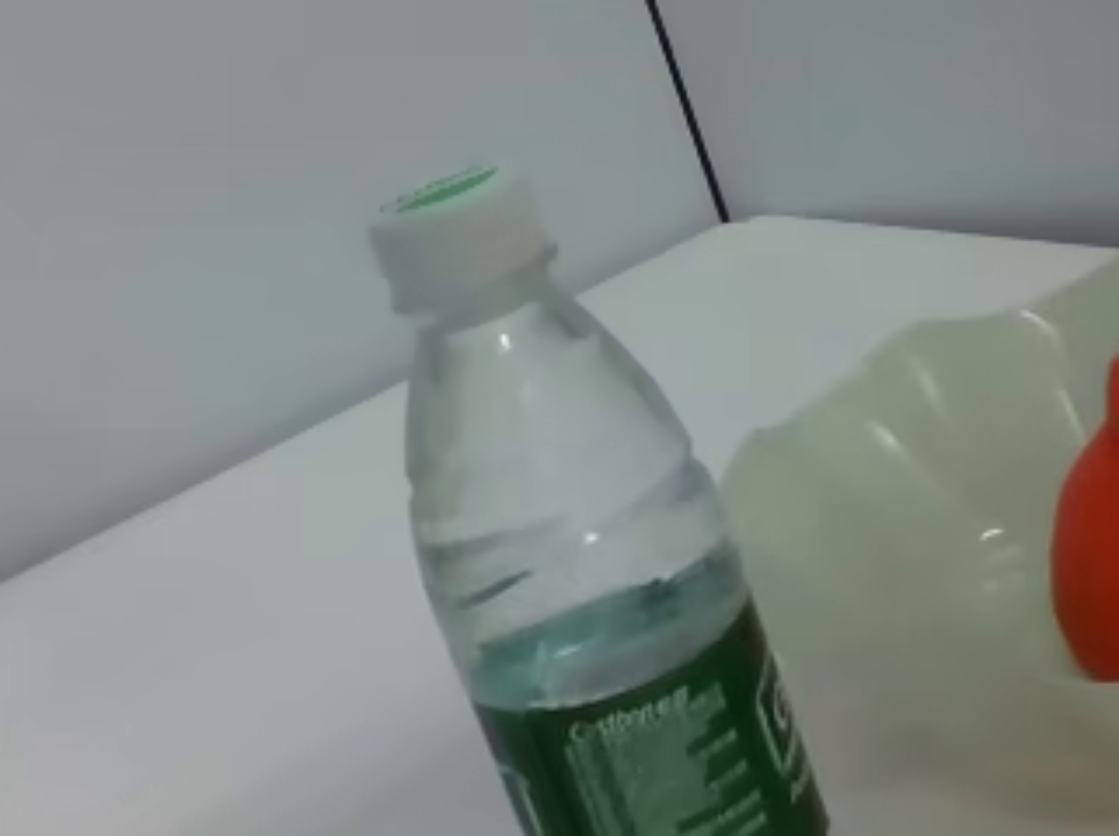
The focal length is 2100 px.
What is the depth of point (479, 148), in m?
0.942
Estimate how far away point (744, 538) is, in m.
0.523
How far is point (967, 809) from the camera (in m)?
0.463
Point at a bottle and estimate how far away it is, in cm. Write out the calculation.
Position in the image: (576, 552)
Opposite edges: (455, 661), (736, 566)
Apparent span = √((736 - 455)² + (661 - 566)²) = 297 px
Actual span ≈ 5.6 cm
Depth = focal length · actual span / apparent span = 2100 · 5.6 / 297 = 39.6 cm
